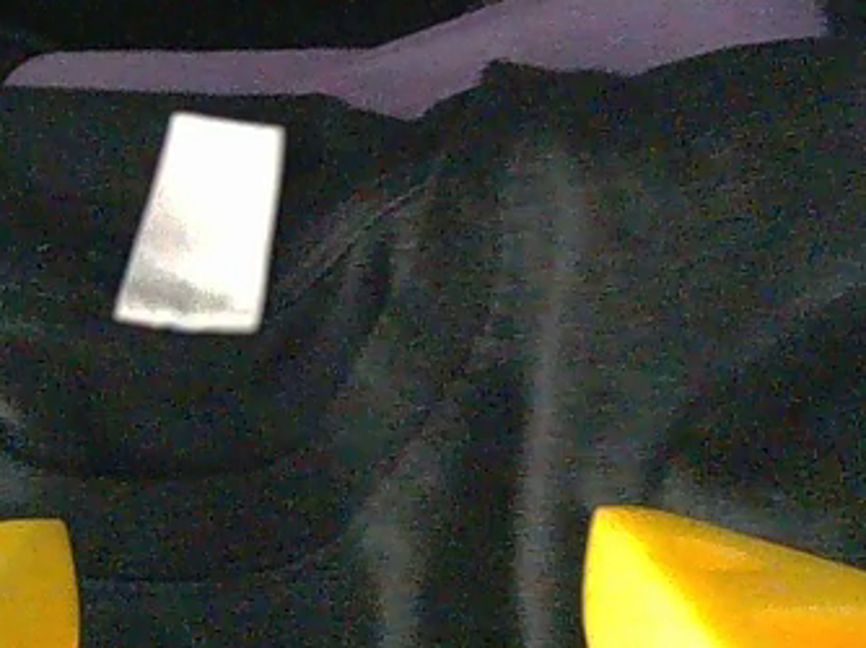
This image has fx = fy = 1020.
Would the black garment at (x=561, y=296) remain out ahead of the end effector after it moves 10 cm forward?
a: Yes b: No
b

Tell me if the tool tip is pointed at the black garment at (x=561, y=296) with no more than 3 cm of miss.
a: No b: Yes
a

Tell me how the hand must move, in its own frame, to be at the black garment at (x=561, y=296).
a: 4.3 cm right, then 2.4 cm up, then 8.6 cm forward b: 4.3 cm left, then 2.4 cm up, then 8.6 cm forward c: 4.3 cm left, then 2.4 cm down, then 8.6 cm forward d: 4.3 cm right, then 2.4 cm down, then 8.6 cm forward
d

